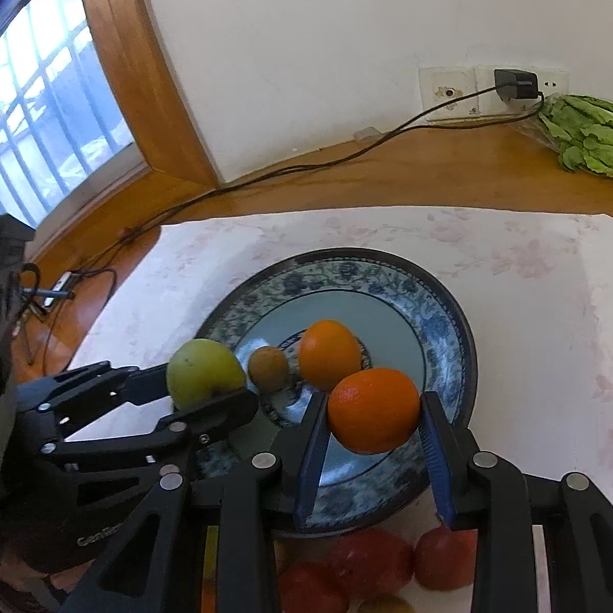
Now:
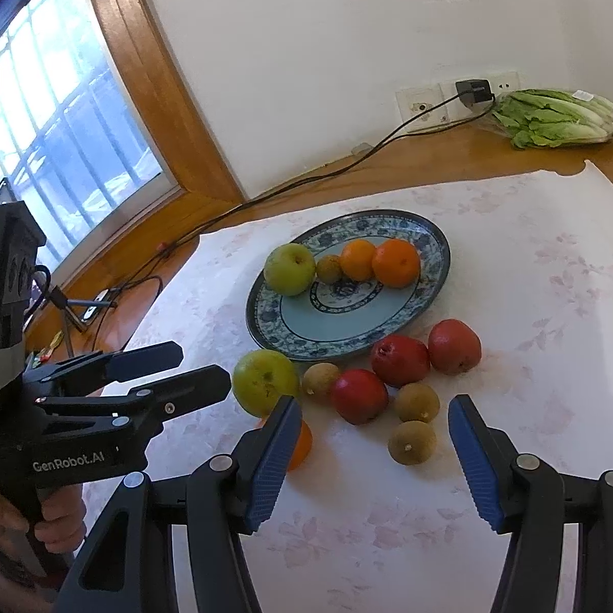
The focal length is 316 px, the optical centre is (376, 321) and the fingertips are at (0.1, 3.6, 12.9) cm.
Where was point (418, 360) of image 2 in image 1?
[394, 569]
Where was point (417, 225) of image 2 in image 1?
[430, 295]
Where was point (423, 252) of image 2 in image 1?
[434, 349]
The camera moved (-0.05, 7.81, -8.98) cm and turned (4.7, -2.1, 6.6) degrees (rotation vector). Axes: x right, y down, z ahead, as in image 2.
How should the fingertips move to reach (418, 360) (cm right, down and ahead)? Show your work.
Same point in image 1: (394, 569)
Lens distortion: too large to triangulate
Depth ≈ 16.9 cm
Right of the camera = (x - centre x) * depth / focal length = (418 - 376) * 16.9 / 316 = 2.2 cm
Down from the camera = (y - centre y) * depth / focal length = (360 - 321) * 16.9 / 316 = 2.1 cm
From the fingertips = (right, down, depth) - fingertips = (2.2, 2.1, 16.9) - (0.1, 3.6, 12.9) = (2.1, -1.5, 4.0) cm
Between the fingers? no
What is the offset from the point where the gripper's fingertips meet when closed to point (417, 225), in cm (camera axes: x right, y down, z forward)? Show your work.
Same point in image 1: (430, 295)
Lens distortion: small
Corrected for the turn = (430, 295) rotated by (-4.7, 2.1, -6.6) degrees = (440, 314)
Disparity in y = 314 - 225 = 89 px
Pixels from centre = 314 - 321 = -7 px
Depth = (focal length * move down - pixels from centre * move ahead) / disparity = (316 * 7.81 - (-7) * (-8.98)) / 89 = (2467.96 - 62.86) / 89 = 2405.1 / 89 = 27.0 cm
Right of the camera ≈ 3.6 cm
Down from the camera ≈ -8.5 cm
From the fingertips = (right, down, depth) - fingertips = (3.6, -8.5, 27.0) - (0.1, 3.6, 12.9) = (3.5, -12.1, 14.1) cm
Between the fingers? no
